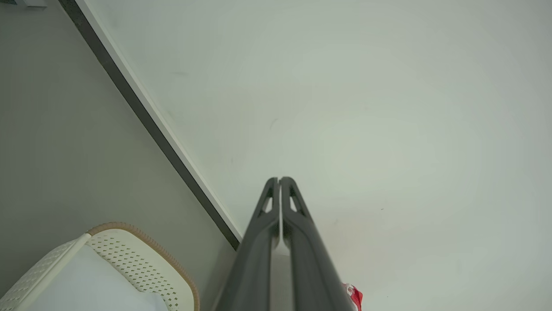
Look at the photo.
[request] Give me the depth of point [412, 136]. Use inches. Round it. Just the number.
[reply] 23
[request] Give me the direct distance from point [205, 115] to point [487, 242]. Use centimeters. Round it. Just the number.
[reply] 106
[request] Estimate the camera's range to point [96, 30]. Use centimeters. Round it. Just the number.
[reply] 53
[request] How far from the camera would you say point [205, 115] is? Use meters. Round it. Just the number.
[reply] 0.62
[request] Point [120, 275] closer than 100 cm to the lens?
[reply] yes
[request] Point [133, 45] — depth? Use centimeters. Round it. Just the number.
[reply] 55
